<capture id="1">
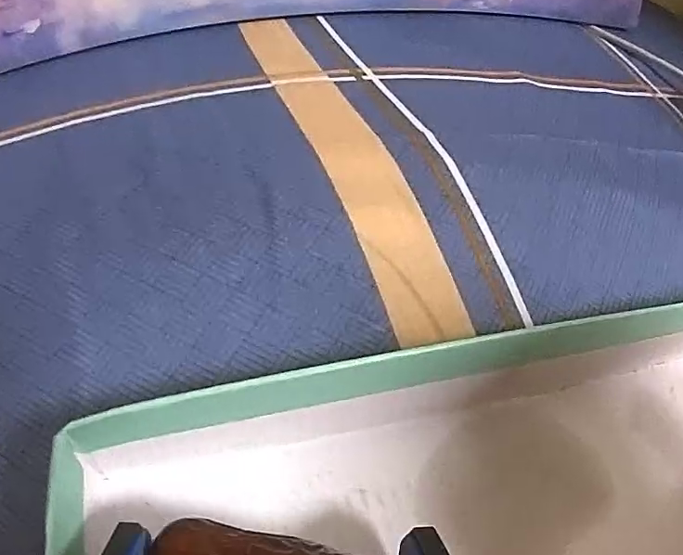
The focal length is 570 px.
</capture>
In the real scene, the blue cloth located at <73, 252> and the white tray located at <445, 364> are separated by 12.2 centimeters, point to point.
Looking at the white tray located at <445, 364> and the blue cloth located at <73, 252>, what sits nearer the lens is the white tray.
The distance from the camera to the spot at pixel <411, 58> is 27.2 centimeters.
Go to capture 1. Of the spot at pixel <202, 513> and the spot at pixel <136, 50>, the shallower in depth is the spot at pixel <202, 513>.
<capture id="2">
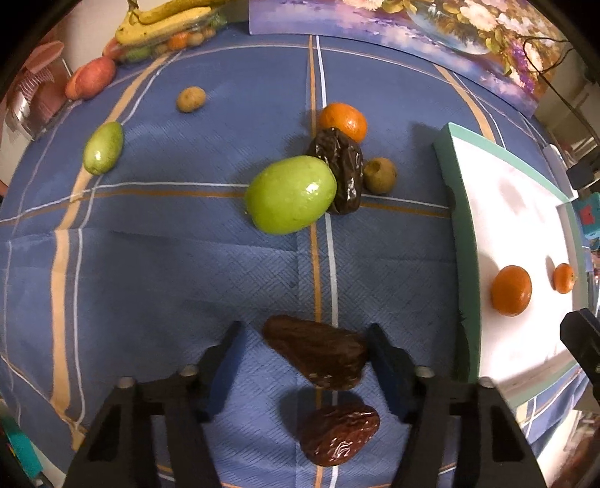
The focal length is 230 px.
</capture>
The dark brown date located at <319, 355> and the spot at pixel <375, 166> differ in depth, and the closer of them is the dark brown date located at <319, 355>.
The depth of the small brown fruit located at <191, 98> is 14.3 centimeters.
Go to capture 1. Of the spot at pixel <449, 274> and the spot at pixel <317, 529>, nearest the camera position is the spot at pixel <317, 529>.
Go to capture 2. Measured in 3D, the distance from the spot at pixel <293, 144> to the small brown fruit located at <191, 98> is 10.5 centimeters.
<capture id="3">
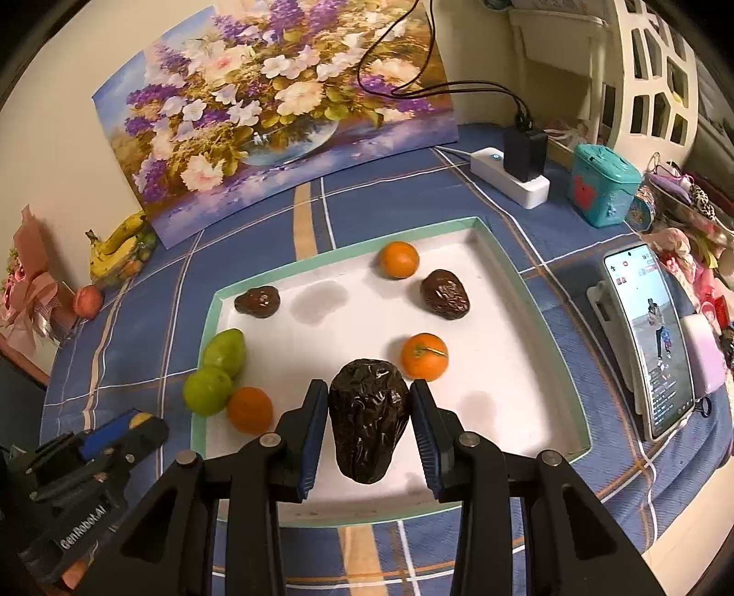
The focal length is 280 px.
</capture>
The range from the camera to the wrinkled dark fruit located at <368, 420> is 10.3 centimeters.
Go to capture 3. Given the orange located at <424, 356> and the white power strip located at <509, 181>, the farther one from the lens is the white power strip.
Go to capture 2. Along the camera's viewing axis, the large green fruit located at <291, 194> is 10.6 centimeters out.
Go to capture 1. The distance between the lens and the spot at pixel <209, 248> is 17.7 centimeters.
